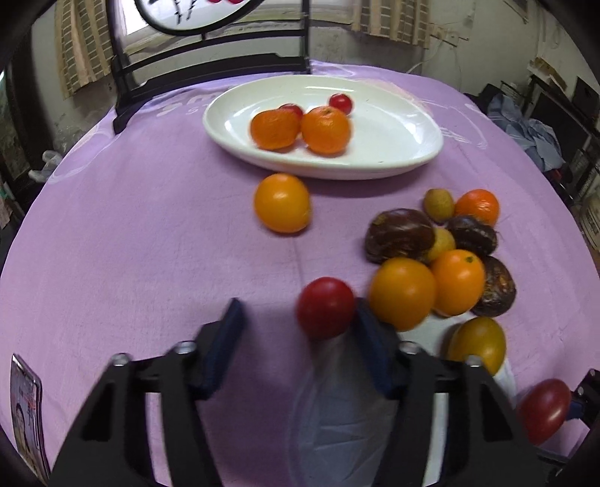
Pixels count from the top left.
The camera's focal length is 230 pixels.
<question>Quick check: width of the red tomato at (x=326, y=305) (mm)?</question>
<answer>29 mm</answer>
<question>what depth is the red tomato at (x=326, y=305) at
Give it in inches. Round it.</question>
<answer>4 in</answer>
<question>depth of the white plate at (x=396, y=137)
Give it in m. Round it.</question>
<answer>0.22 m</answer>
